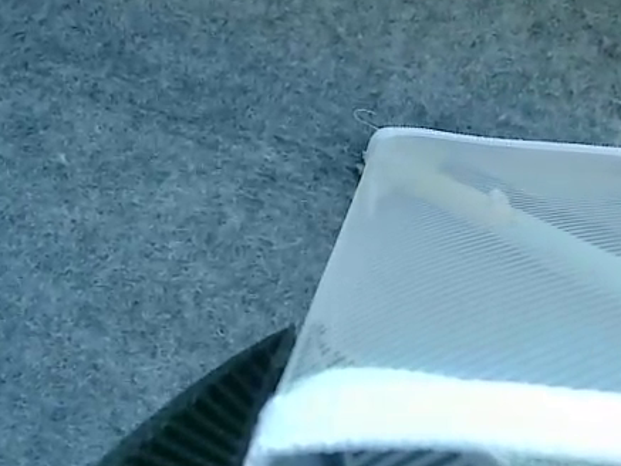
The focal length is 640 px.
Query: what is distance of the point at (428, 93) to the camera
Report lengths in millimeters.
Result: About 278 mm from the camera.
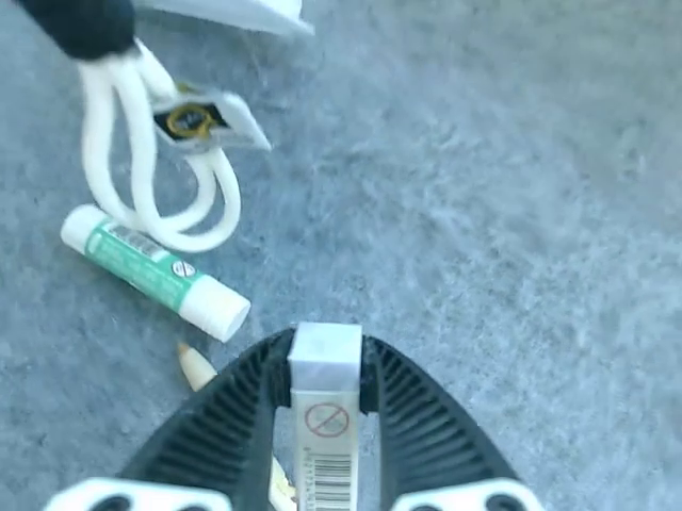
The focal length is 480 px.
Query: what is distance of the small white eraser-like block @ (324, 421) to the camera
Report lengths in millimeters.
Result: About 121 mm from the camera.
